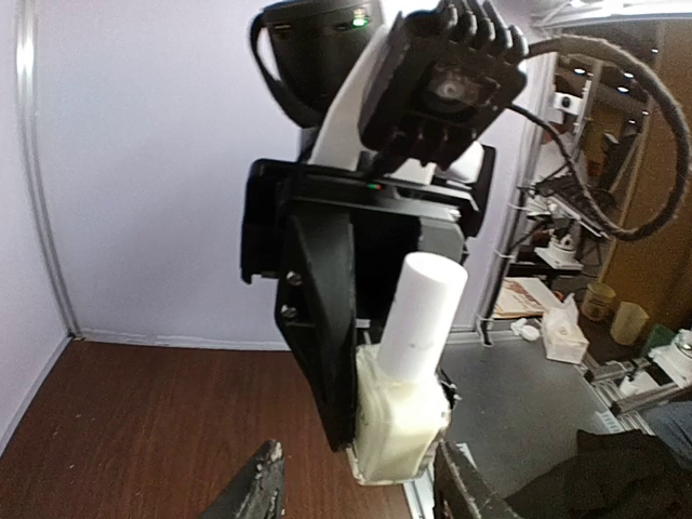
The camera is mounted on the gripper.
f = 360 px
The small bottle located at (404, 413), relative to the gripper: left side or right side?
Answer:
right
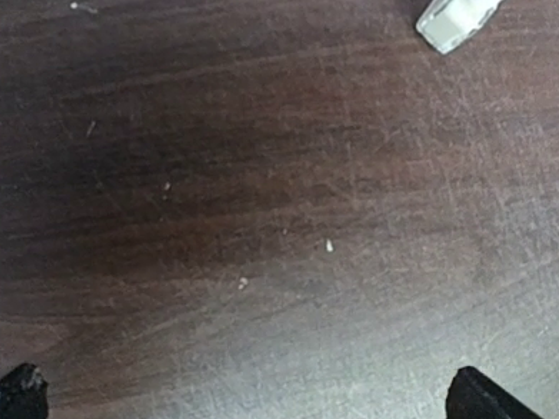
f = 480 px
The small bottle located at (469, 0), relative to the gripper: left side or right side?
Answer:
right
